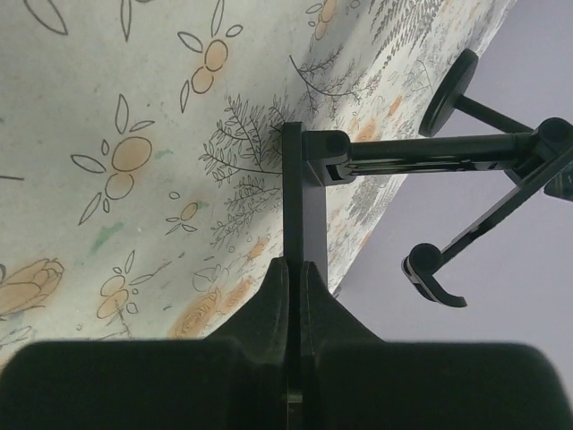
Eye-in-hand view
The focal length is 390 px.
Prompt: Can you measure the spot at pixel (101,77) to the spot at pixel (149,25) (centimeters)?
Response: 1.6

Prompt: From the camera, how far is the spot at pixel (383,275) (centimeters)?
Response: 73.5

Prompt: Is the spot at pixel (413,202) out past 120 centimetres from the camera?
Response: No.

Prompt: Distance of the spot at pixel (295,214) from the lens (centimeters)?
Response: 14.3

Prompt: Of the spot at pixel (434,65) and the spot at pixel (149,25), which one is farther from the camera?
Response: spot at pixel (434,65)

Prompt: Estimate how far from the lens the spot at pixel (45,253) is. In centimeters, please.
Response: 10.0

